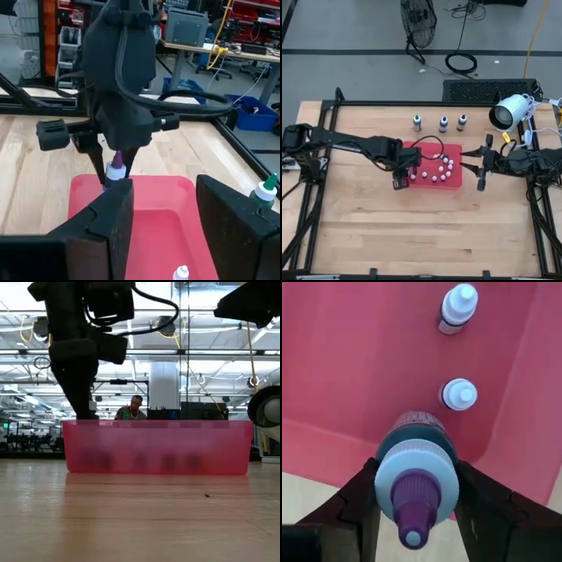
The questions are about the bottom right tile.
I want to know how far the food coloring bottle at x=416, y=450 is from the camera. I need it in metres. Around 0.079m.
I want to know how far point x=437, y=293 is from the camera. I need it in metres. Around 0.169m.
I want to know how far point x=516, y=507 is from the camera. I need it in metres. Around 0.067m.
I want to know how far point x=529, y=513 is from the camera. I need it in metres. Around 0.064m.
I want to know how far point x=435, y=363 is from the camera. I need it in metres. Around 0.173m.
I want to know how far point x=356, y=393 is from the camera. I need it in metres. Around 0.173m.
